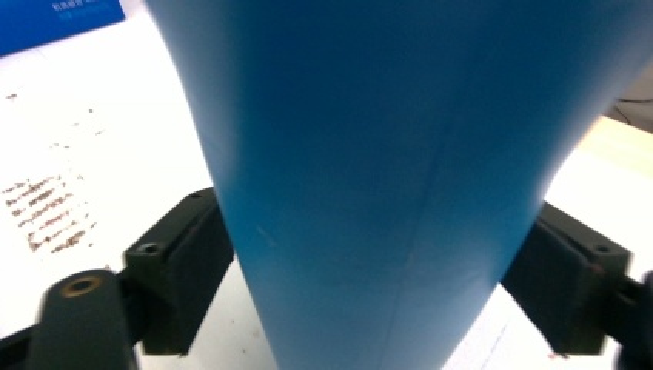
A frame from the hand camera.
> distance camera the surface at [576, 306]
Roughly 6.6 cm
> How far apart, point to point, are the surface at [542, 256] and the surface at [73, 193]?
Roughly 23.8 cm
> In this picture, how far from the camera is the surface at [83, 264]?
Roughly 16.9 cm
